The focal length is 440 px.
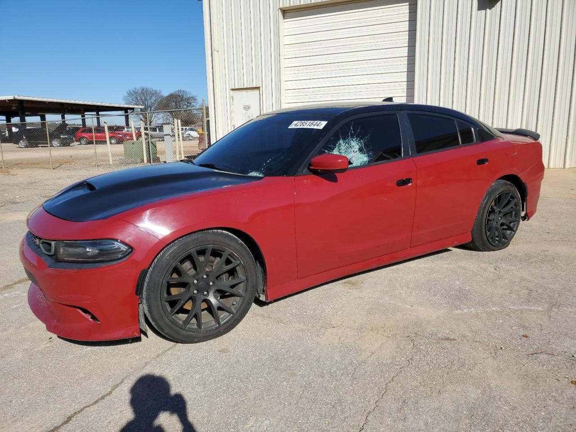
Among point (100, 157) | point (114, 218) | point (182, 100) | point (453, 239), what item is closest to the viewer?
point (114, 218)

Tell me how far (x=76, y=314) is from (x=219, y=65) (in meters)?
10.9

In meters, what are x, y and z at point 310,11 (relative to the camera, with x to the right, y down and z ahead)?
(0.57, -5.21, 11.15)

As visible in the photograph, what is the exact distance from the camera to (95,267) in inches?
99.2

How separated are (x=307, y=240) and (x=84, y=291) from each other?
148 centimetres

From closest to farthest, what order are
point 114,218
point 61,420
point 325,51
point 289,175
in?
1. point 61,420
2. point 114,218
3. point 289,175
4. point 325,51

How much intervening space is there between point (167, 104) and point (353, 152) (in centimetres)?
6212

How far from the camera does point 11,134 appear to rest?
38469 mm

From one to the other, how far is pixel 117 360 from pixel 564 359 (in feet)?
8.89

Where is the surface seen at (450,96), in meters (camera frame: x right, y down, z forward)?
(3.71, -2.75, 10.02)

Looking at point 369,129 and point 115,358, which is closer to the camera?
point 115,358

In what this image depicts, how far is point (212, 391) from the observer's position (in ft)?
7.82

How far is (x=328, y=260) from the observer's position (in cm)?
333

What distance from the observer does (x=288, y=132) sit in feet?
11.9

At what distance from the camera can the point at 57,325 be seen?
8.81ft

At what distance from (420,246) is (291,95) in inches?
345

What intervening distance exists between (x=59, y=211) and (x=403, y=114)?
2.84 metres

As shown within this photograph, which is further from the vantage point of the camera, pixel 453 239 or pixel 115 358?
pixel 453 239

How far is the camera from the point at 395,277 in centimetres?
397

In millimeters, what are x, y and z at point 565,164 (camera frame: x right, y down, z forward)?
(6128, -1148, 9664)

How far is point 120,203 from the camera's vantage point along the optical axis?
281cm

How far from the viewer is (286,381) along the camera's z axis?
2453mm
